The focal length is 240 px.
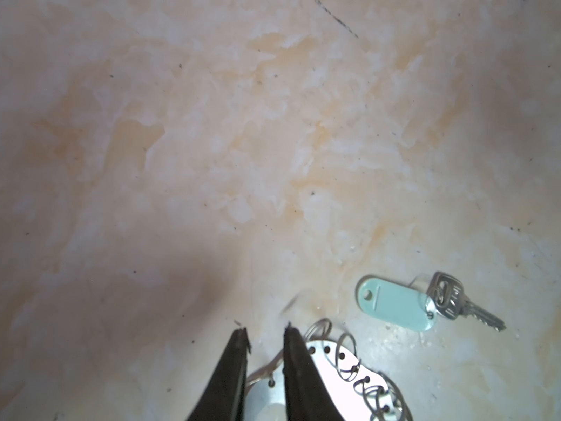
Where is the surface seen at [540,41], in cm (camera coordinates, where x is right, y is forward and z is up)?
(20.7, 20.3, 12.7)

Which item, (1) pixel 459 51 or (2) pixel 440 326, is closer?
(2) pixel 440 326

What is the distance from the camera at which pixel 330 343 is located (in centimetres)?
14.5

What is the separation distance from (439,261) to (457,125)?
9.3 centimetres

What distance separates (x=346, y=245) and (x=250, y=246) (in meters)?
0.062

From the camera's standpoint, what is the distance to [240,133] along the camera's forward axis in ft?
0.512

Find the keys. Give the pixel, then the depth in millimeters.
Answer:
(397, 308), 153 millimeters

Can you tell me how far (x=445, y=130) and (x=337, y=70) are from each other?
8.8 centimetres

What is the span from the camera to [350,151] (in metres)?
0.165

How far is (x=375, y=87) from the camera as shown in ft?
0.576

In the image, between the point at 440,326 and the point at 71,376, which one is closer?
the point at 71,376

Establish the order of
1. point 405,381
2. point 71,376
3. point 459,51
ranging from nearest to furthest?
1. point 71,376
2. point 405,381
3. point 459,51

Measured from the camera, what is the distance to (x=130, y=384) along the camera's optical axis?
12.7cm

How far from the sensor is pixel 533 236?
176 millimetres

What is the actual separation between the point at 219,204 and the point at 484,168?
18.7 cm

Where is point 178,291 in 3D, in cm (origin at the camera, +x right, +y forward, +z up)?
(-6.1, 13.7, -4.5)

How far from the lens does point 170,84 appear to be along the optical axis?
0.506 feet

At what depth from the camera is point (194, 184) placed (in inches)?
5.80

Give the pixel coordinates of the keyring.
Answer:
(328, 367)
